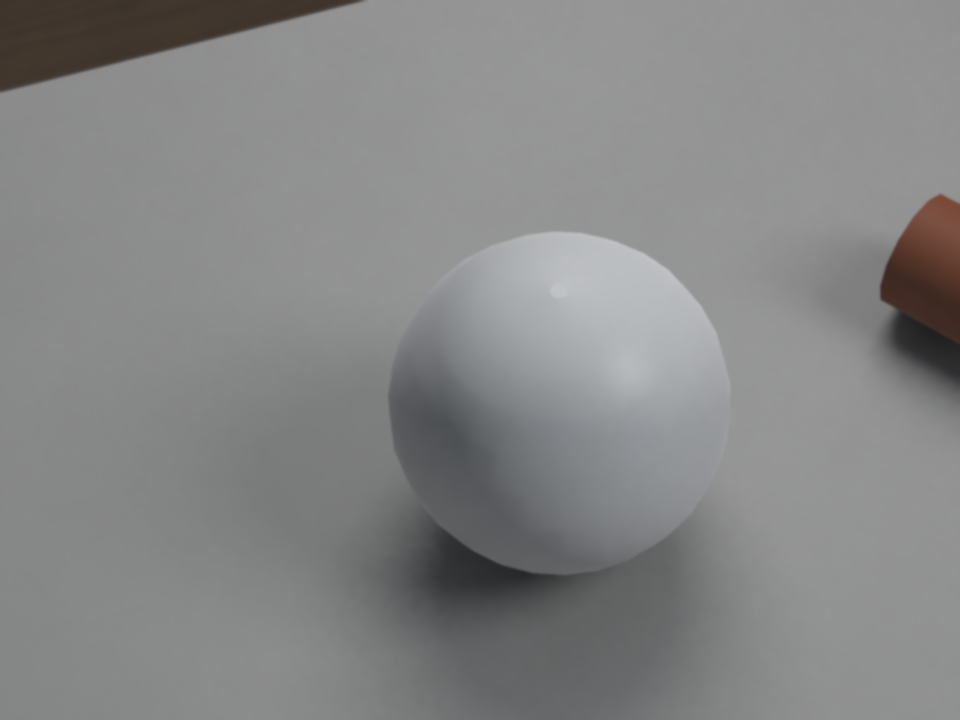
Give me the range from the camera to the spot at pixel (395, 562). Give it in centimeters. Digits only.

43.7

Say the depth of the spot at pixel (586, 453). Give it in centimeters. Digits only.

39.1

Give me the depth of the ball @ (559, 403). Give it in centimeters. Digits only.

39.0

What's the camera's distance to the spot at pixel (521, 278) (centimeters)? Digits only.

40.0

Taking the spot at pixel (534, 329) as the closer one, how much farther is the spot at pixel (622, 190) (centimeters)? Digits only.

10.3

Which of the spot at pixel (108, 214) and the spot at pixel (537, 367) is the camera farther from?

spot at pixel (108, 214)

